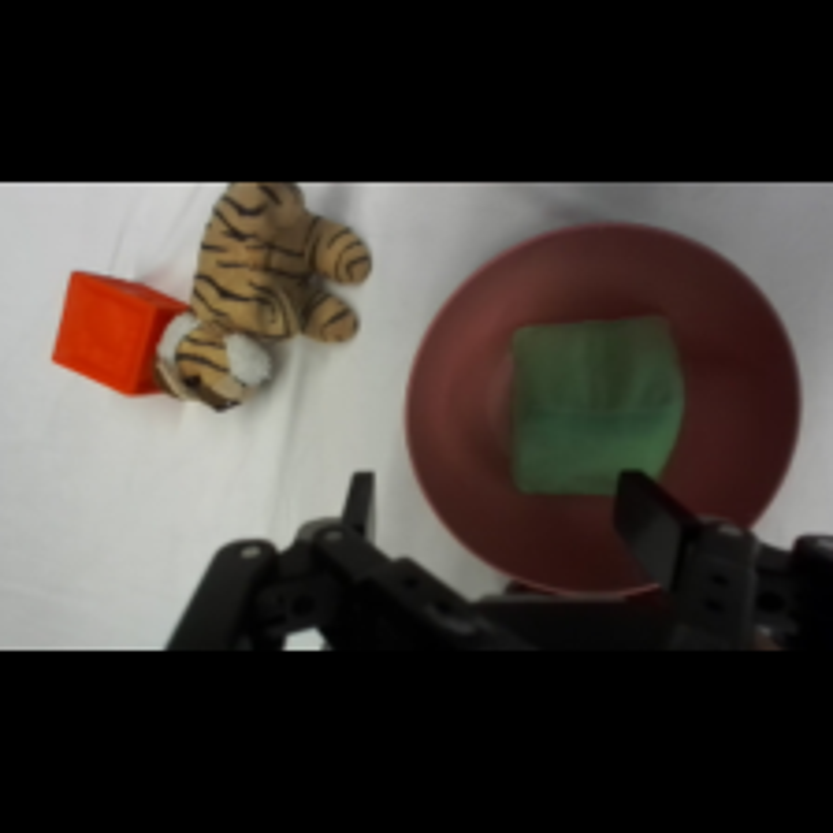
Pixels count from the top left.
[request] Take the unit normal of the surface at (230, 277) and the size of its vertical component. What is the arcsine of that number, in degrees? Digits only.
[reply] 75
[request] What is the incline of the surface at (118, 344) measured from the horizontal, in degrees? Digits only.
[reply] 3
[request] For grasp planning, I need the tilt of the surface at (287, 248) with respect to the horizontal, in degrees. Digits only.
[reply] 75
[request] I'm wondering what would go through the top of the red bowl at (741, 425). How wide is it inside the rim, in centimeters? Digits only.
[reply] 17.0
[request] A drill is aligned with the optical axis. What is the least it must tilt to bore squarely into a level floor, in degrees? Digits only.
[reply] 12
